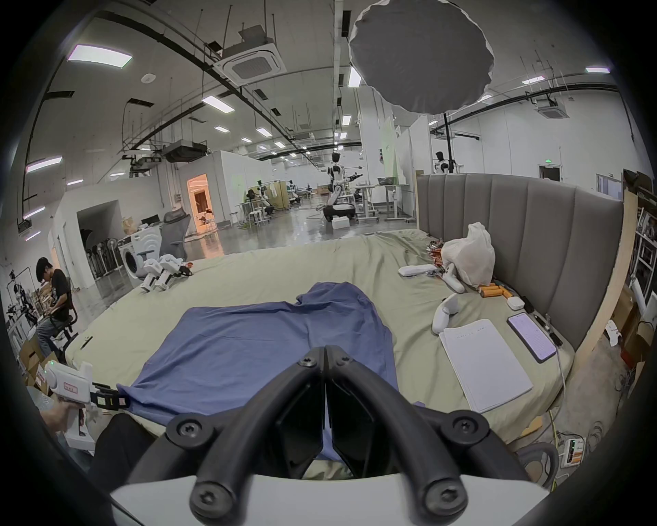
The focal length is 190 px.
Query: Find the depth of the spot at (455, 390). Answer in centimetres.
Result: 24.6
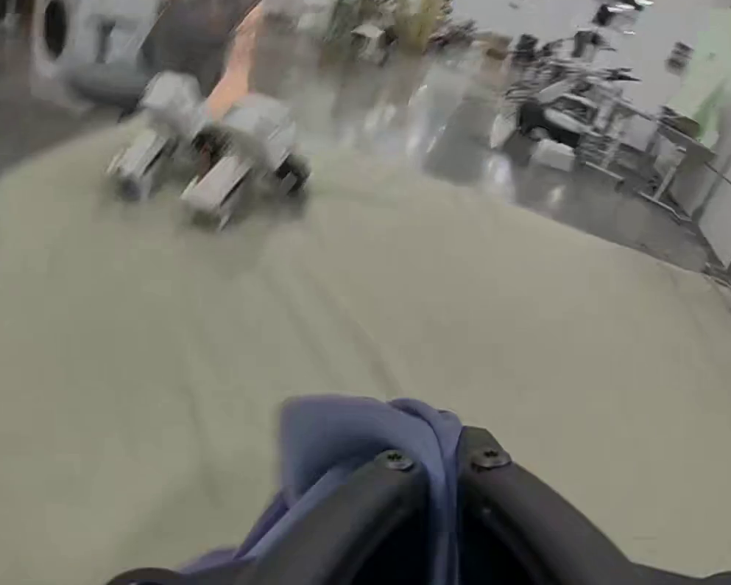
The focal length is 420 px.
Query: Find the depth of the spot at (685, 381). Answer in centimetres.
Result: 56.6
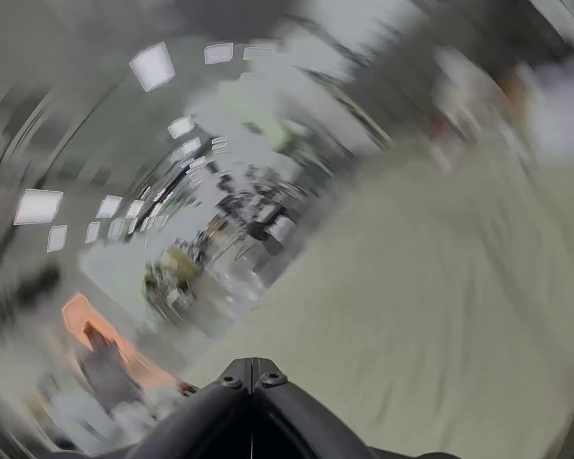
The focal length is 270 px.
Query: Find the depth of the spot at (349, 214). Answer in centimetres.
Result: 117.0
